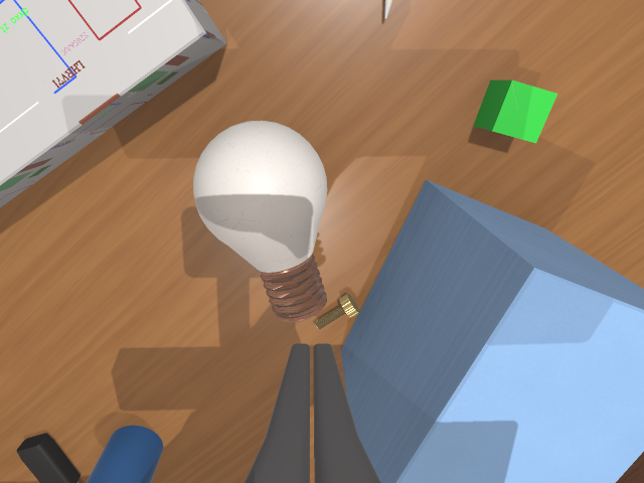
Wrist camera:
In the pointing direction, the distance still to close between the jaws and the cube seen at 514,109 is 7.6 centimetres.
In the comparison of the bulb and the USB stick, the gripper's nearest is the bulb.
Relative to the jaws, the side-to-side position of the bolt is 1.5 centimetres right.
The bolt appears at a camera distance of 21.3 centimetres.
